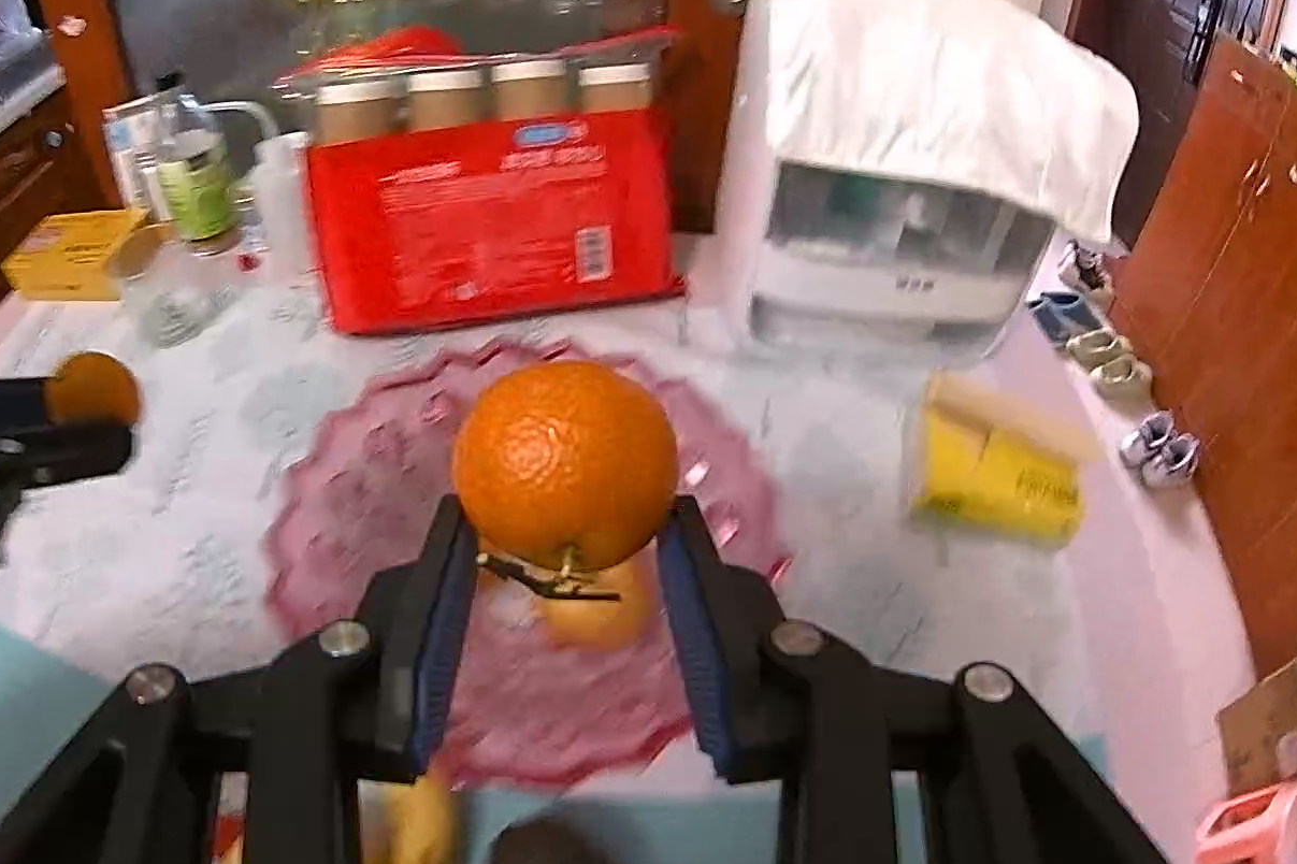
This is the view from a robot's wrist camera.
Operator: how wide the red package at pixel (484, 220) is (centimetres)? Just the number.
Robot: 15.0
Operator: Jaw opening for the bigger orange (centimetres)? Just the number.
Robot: 3.8
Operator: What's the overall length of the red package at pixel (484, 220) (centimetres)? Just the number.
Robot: 27.8
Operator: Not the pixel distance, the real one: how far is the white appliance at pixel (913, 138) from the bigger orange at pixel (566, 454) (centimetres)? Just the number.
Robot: 34.4
